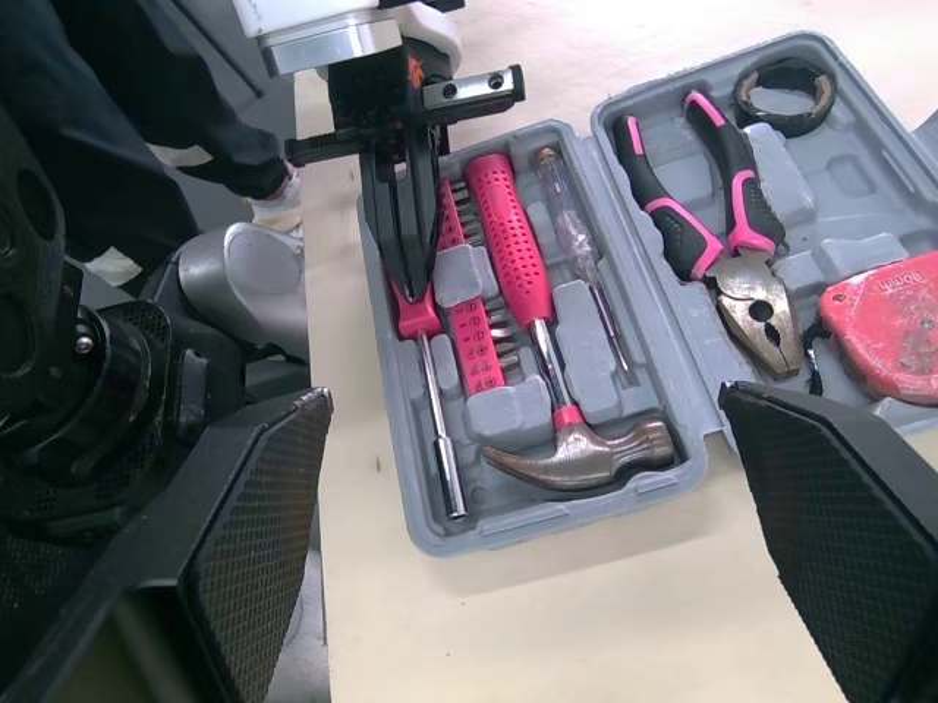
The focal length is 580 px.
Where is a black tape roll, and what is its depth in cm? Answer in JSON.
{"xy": [786, 73], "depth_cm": 27.7}
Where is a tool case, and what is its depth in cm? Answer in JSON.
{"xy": [852, 186], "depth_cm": 25.3}
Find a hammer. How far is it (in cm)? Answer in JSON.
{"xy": [588, 462], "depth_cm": 22.1}
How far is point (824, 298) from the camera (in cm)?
22.5
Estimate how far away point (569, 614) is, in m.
0.224
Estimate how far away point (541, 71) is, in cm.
35.9
